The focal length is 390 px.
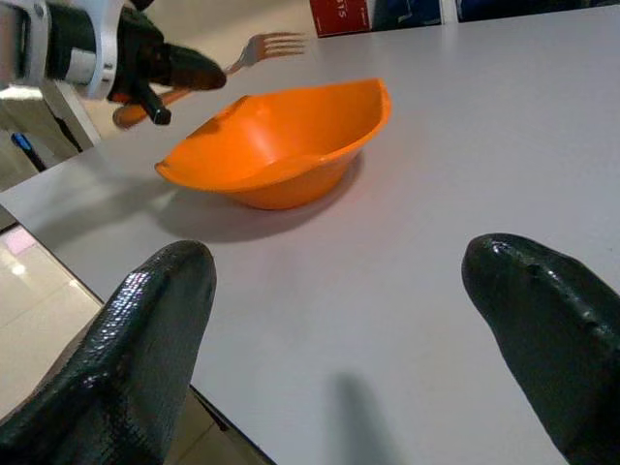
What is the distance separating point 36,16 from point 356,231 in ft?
0.810

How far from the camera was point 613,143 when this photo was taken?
0.269 metres

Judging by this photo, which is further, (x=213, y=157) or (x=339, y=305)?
(x=213, y=157)

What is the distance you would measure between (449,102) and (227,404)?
0.353 m

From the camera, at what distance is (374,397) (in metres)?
0.168

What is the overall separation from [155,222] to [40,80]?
0.446ft

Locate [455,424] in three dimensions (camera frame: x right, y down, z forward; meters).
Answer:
(0.056, 0.076, 0.149)

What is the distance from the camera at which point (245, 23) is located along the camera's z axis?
818 millimetres

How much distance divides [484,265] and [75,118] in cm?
78.4

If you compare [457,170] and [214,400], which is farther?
[457,170]

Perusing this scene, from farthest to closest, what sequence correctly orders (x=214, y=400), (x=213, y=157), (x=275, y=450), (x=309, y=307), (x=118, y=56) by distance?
1. (x=213, y=157)
2. (x=118, y=56)
3. (x=309, y=307)
4. (x=214, y=400)
5. (x=275, y=450)

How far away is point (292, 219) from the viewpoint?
0.984 feet

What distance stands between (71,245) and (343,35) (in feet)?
2.310

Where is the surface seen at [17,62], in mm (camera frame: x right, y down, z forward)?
(-192, -108, 257)

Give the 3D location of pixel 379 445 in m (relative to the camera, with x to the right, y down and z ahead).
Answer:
(0.027, 0.085, 0.152)

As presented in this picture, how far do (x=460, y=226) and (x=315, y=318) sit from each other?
108 millimetres

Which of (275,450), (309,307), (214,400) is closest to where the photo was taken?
(275,450)

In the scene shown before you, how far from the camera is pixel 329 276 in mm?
237

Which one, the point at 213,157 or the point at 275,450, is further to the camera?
the point at 213,157

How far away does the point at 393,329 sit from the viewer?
0.193 metres

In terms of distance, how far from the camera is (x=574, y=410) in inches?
2.62

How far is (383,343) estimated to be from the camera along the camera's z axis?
7.43 inches

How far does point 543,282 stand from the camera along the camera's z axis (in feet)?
0.236
